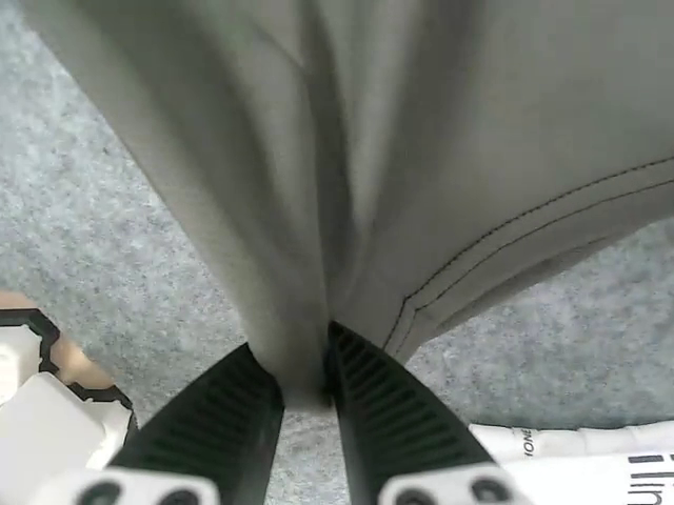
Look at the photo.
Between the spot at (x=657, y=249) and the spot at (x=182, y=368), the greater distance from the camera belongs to the spot at (x=182, y=368).
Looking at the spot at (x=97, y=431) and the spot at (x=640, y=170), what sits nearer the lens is the spot at (x=640, y=170).
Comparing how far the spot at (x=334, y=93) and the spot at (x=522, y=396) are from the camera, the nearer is the spot at (x=334, y=93).
